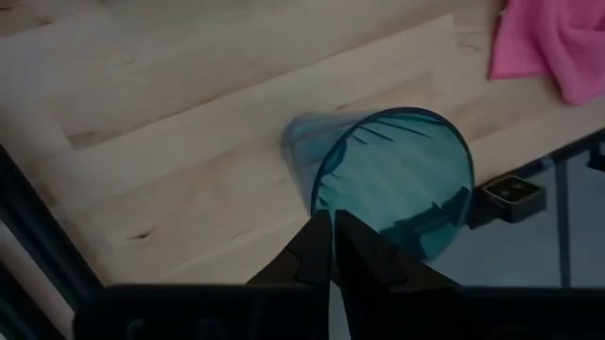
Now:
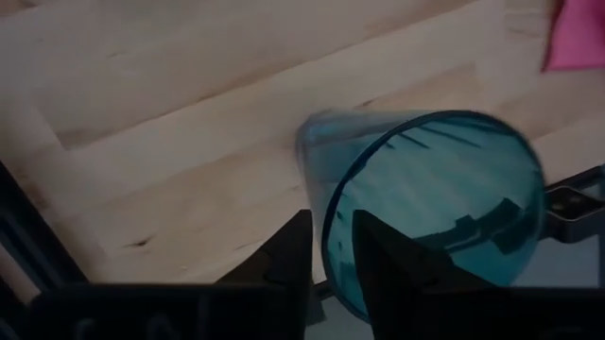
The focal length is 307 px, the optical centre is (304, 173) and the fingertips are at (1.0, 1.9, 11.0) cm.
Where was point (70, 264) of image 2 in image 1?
[77, 257]
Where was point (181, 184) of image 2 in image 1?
[181, 180]
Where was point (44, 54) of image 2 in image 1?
[57, 64]
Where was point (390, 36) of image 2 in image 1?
[362, 49]
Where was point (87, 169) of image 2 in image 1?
[94, 168]
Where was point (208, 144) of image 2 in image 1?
[205, 144]
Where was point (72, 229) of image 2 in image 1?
[78, 223]
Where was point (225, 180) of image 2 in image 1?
[221, 176]
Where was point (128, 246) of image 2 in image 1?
[131, 238]
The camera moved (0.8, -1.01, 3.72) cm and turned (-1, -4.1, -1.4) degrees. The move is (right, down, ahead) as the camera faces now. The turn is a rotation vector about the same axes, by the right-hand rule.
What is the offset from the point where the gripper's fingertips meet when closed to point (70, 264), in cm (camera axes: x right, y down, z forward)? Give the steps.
In image 1: (77, 257)
Lens distortion: small
Without the rotation = (77, 257) rotated by (1, 4.1, 1.4) degrees = (108, 242)
Shift in x = 108 - 70 = 38 px
Pixels from centre = 108 - 304 = -196 px
Depth = (focal length * move right - pixels from centre * move ahead) / shift = (307 * 0.8 - (-196) * 3.72) / 38 = (245.6 - (-729.12)) / 38 = 974.72 / 38 = 25.7 cm
Right of the camera ≈ -19.9 cm
Down from the camera ≈ 7.8 cm
From the fingertips = (right, down, depth) - fingertips = (-19.9, 7.8, 25.7) - (1.0, 1.9, 11.0) = (-20.9, 5.9, 14.7) cm
Is that point where the fingertips would close? no
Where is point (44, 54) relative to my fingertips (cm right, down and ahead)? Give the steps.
In image 1: (57, 64)
Lens distortion: small
Without the rotation = (57, 64) rotated by (1, 4.1, 1.4) degrees = (92, 58)
Shift in x = 92 - 44 = 48 px
Pixels from centre = 92 - 304 = -212 px
Depth = (focal length * move right - pixels from centre * move ahead) / shift = (307 * 0.8 - (-212) * 3.72) / 48 = (245.6 - (-788.64)) / 48 = 1034.24 / 48 = 21.5 cm
Right of the camera ≈ -18.4 cm
Down from the camera ≈ -8.4 cm
From the fingertips = (right, down, depth) - fingertips = (-18.4, -8.4, 21.5) - (1.0, 1.9, 11.0) = (-19.4, -10.3, 10.5) cm
Is that point where the fingertips would close? no
